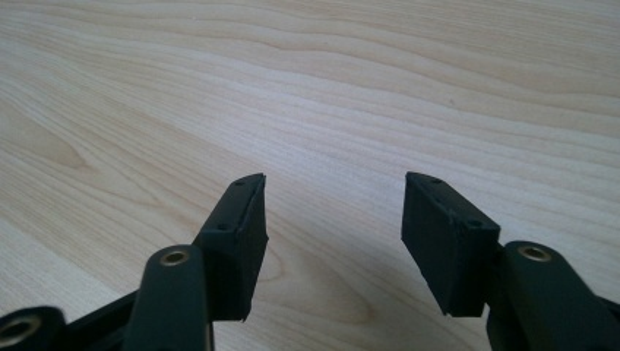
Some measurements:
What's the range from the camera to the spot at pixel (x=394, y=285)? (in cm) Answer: about 11.9 centimetres
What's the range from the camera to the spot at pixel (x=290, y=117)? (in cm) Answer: about 16.0 centimetres
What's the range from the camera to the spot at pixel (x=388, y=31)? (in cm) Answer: about 17.9 centimetres
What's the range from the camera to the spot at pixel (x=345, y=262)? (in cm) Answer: about 12.5 centimetres
